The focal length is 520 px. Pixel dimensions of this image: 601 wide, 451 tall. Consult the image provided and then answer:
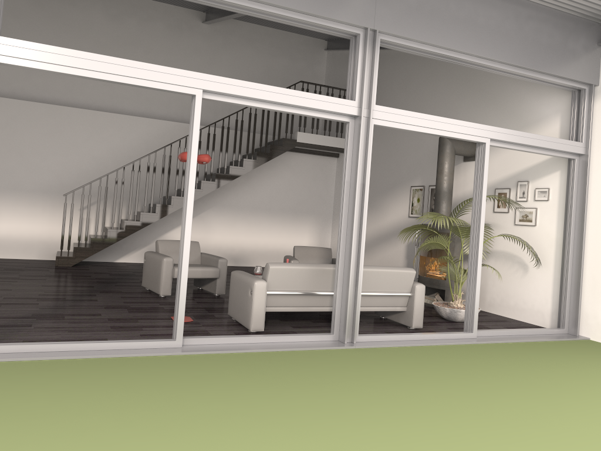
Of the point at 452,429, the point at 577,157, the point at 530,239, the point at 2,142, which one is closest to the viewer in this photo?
the point at 452,429

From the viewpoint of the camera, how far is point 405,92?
33.3ft

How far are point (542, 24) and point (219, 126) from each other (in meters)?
7.99

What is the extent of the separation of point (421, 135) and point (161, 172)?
5.34m

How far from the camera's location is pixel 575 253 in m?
6.36

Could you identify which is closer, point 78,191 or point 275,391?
point 275,391

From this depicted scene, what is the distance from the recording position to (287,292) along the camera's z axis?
5.35 meters

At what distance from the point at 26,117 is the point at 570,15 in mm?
9210

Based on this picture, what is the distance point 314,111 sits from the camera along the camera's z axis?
195 inches

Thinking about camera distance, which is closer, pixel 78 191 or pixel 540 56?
pixel 540 56

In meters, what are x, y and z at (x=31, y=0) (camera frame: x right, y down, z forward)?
(-5.58, -4.24, 10.78)

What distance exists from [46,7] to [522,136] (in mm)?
9879

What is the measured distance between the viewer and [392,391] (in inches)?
147

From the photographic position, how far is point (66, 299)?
6.21 meters

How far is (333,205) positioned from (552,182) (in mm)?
6225

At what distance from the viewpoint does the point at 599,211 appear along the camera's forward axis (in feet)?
20.4

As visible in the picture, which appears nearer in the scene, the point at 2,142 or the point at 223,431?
the point at 223,431

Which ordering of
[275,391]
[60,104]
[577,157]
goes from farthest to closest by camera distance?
[60,104], [577,157], [275,391]

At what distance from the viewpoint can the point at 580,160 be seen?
6.40m

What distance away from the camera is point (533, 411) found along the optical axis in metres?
3.53

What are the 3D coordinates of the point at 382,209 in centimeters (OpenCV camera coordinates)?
(166, 8, 1056)

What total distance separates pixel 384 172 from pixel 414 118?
5.31 metres

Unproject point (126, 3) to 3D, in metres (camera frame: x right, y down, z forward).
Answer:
(-3.86, -4.47, 11.54)
